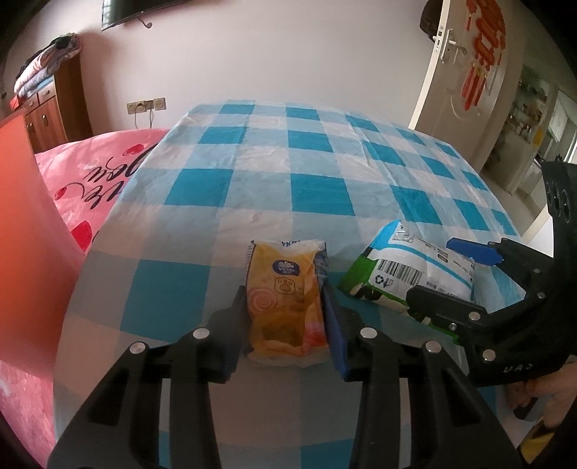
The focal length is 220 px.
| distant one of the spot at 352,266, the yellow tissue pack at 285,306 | The spot at 352,266 |
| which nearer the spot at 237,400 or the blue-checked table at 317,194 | The spot at 237,400 |
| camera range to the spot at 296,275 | 122 mm |
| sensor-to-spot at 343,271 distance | 151 mm |
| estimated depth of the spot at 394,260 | 129 mm |
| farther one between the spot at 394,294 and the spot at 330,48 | The spot at 330,48 |
